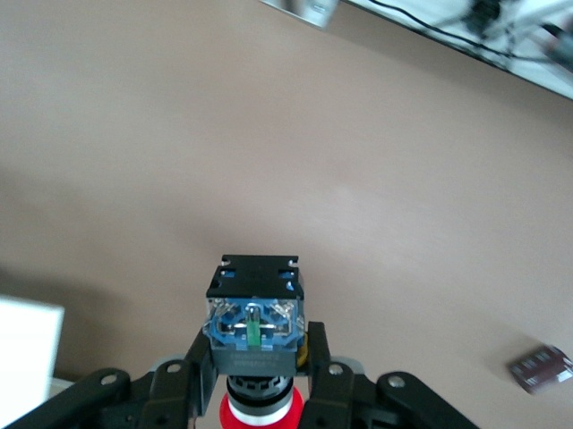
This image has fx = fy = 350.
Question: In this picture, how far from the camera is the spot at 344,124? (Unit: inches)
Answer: 16.0

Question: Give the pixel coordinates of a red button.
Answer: 256,314

